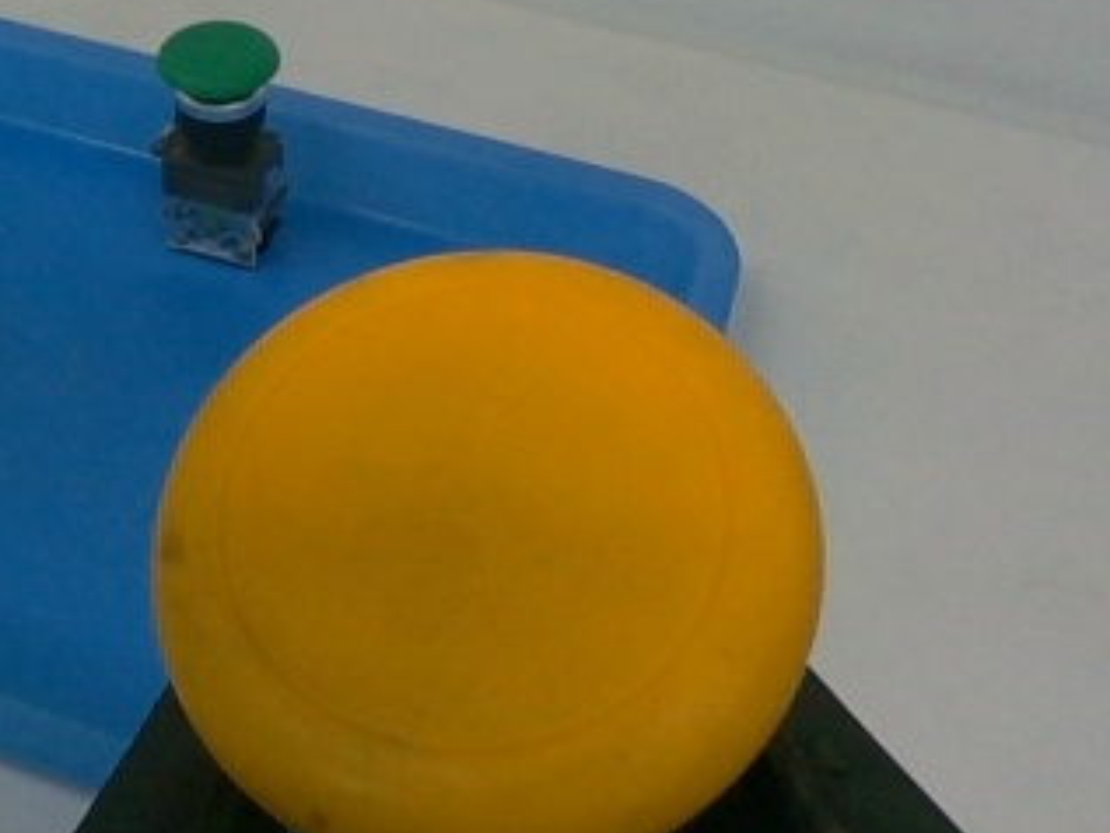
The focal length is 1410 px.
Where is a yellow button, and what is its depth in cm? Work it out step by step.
Location: (488, 561)
Edge pixels: (155, 570), (824, 570)
Span in pixels = 824 − 155 = 669 px
Real span ≈ 3.5 cm
Distance = focal length × real span / span in pixels = 1410 × 3.5 / 669 = 7.4 cm
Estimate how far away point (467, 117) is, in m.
0.533
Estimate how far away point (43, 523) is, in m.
0.384
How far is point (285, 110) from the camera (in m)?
0.476
